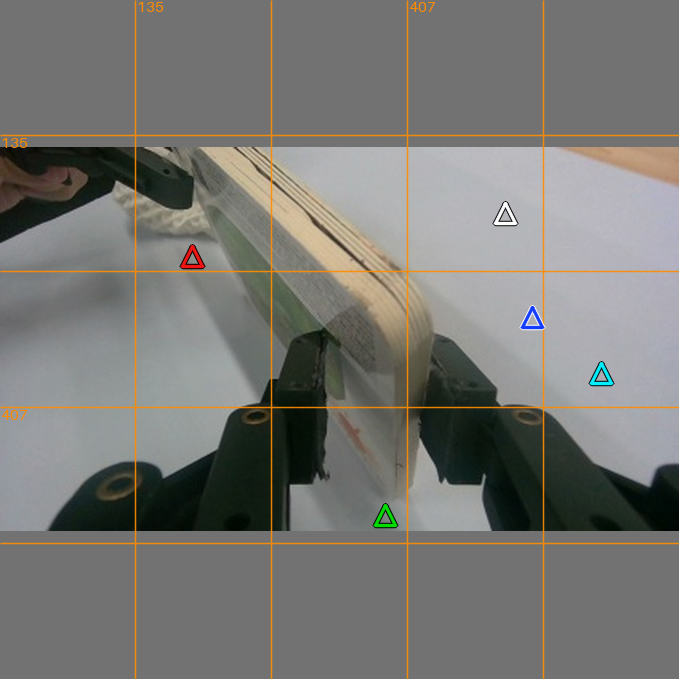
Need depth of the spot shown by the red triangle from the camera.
30.2 cm.
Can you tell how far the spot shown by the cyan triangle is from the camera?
18.0 cm.
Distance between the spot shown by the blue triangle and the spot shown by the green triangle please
14.1 cm.
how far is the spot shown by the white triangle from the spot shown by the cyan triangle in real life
14.2 cm.
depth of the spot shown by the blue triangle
20.7 cm.
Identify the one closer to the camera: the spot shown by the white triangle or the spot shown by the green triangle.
The spot shown by the green triangle.
